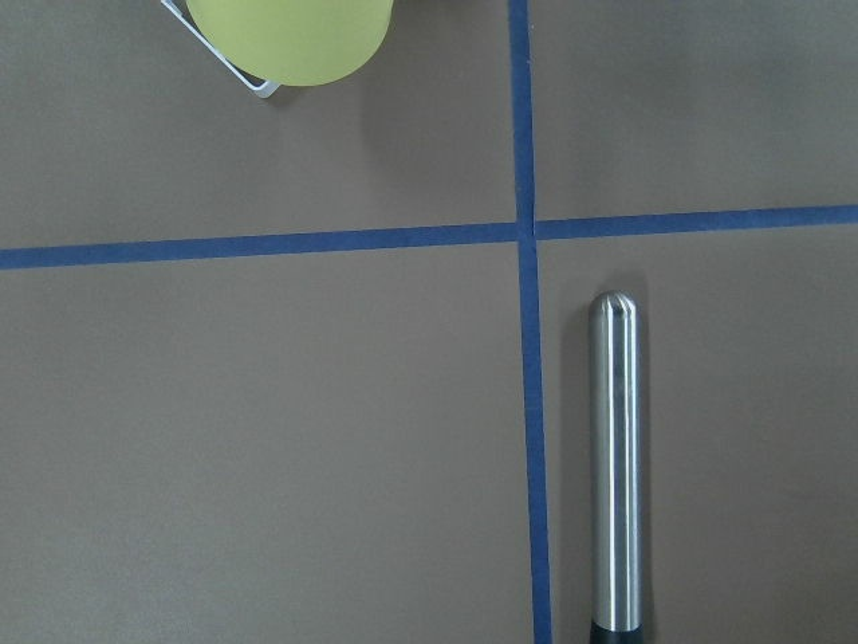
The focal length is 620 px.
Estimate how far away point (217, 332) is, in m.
0.321
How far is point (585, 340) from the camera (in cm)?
32.9
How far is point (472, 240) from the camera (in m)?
0.322
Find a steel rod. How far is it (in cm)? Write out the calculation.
Location: (616, 456)
Edges: (595, 467), (640, 467)
Size in pixels = 640 - 595 = 45 px
Physical size: about 2.4 cm
Depth = focal length * physical size / size in pixels = 620 * 2.4 / 45 = 33.1 cm
